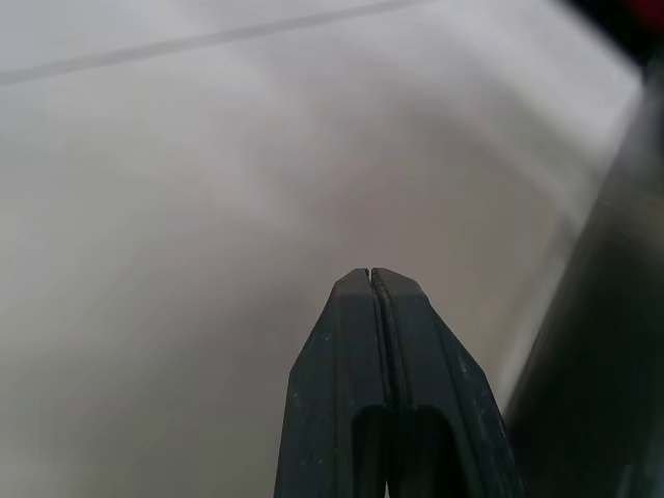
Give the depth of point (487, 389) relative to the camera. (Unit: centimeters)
6.2 cm.

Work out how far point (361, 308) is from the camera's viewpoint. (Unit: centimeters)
7.1 cm.

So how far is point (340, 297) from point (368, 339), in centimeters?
1.1 cm.

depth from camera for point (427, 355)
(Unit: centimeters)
6.4 cm.

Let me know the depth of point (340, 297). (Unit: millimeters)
74 mm.

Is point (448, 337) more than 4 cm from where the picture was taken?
Yes.

